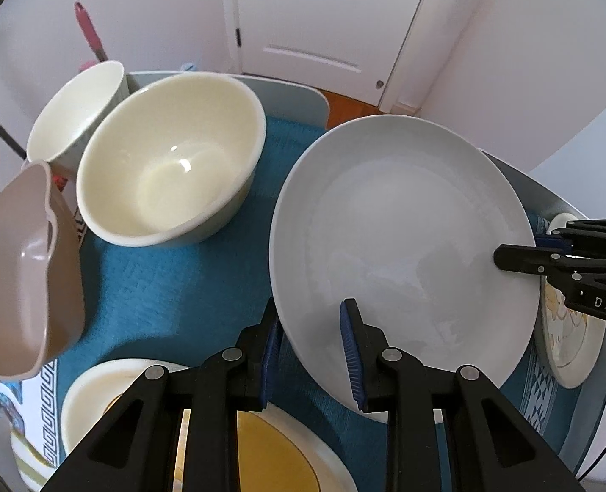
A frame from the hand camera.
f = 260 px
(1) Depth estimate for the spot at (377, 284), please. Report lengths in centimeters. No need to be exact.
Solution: I'd estimate 13 centimeters.
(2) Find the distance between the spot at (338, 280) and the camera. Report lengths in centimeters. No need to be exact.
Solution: Depth: 13 centimeters.
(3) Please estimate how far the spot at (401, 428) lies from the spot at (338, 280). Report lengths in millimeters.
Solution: Somewhere around 86 millimeters.
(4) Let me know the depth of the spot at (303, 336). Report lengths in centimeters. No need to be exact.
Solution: Maybe 11 centimeters.
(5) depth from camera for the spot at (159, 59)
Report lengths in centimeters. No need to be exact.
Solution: 65 centimeters, roughly.
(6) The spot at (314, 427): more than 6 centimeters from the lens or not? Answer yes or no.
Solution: Yes.
